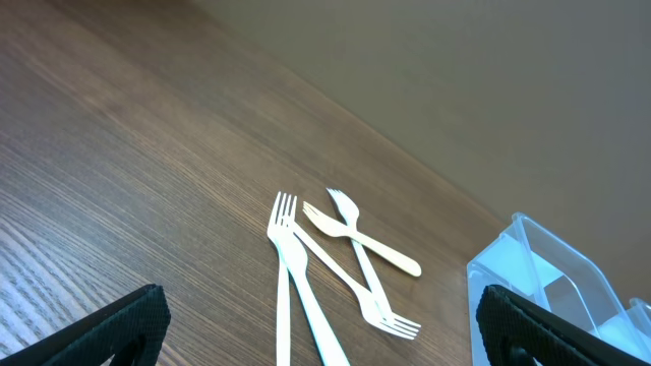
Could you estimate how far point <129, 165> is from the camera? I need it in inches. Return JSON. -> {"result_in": 11.7}
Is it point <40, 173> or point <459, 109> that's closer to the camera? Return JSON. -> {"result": "point <40, 173>"}
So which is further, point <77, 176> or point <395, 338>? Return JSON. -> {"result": "point <395, 338>"}
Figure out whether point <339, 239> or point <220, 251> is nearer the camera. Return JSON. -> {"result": "point <220, 251>"}
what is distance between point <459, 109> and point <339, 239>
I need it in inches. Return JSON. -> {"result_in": 13.8}
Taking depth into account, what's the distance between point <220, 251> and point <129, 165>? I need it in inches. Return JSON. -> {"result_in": 4.6}
